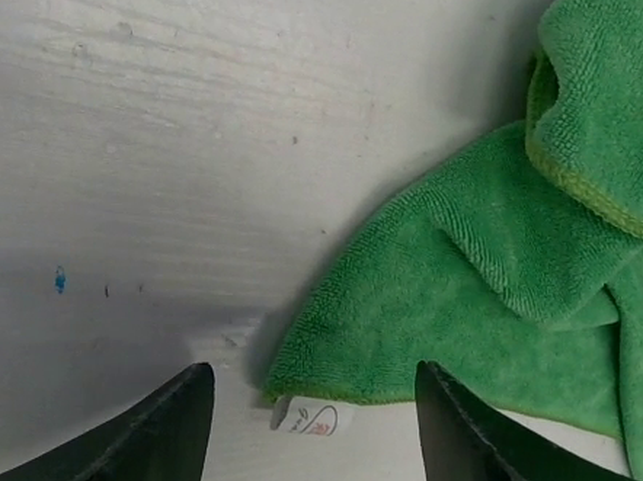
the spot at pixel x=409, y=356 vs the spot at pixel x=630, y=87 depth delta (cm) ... 4.2
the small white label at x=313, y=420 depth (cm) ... 17.8
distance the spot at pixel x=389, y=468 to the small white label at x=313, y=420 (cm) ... 5.0
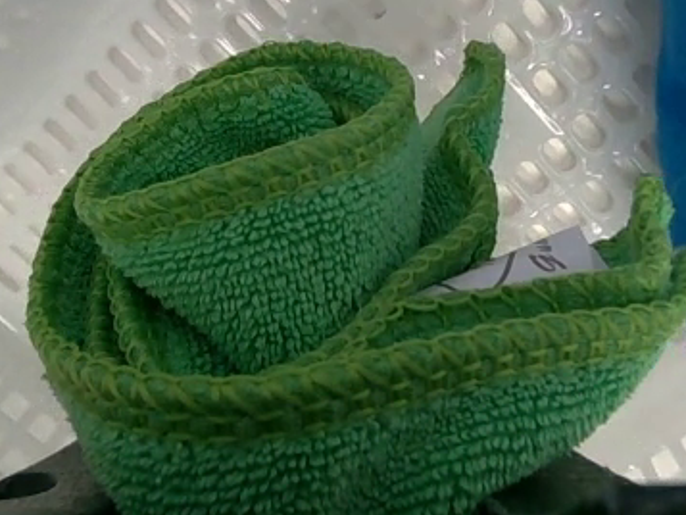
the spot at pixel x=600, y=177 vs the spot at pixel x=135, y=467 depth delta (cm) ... 12.8
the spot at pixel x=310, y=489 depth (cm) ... 6.7
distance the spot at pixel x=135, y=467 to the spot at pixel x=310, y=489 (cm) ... 1.6
